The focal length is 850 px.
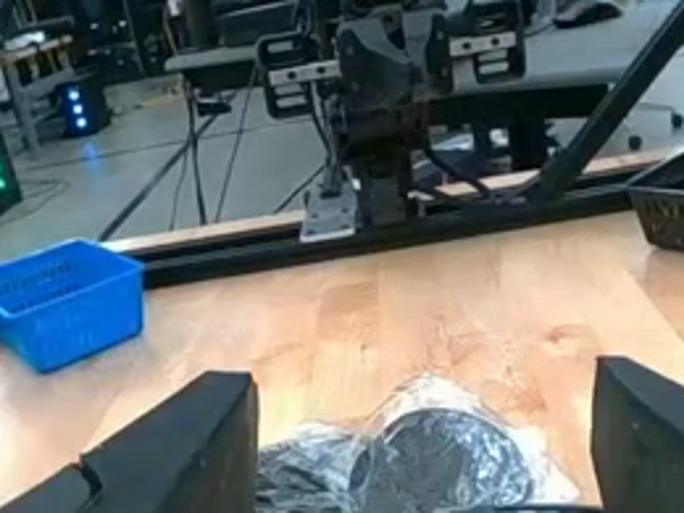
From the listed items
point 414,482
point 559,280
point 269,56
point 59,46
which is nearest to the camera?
point 414,482

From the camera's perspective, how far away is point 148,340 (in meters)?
0.688

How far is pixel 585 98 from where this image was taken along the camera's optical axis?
1101mm

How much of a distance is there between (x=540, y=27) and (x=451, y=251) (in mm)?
927

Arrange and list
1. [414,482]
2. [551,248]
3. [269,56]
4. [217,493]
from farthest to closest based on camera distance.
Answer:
[551,248]
[269,56]
[414,482]
[217,493]

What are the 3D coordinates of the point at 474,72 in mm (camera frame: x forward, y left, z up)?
(616, -96, 134)

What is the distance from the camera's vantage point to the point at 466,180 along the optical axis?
82.4cm

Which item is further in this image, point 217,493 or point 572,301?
point 572,301

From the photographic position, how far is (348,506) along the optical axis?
417 mm

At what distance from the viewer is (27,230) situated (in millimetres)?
3700

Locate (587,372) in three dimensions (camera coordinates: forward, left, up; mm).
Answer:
(516, -149, -70)

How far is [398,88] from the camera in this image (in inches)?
21.96

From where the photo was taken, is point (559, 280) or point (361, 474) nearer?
point (361, 474)

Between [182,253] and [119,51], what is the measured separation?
4.517 metres

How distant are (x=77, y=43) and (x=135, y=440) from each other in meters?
5.316

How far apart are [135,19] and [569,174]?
4.623m

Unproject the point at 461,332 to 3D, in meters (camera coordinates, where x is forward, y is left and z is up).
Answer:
(0.598, -0.084, -0.053)

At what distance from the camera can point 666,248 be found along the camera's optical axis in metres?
0.663

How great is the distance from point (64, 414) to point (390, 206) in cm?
34.2

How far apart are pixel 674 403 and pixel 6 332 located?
0.645m

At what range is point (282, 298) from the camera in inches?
28.33

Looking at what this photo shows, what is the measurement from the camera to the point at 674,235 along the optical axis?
0.652 metres

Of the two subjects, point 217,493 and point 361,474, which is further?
point 361,474
